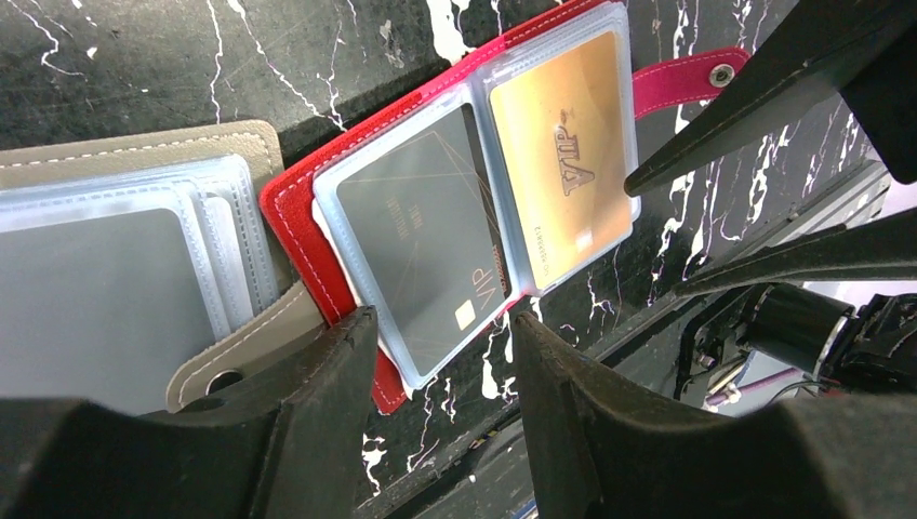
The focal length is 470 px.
If crop_x is updated from the grey VIP card @ (415, 199)'s center x to the gold card @ (555, 105)'s center x, does the crop move toward the left or right? Answer: right
If someone behind the camera can't find the gold card @ (555, 105), should I say check to the left or right of the grey VIP card @ (415, 199)? Answer: right
If you stood in front of the camera facing into its lens, which hand would be on the side of the red card holder @ (673, 83): right or left? Answer: left
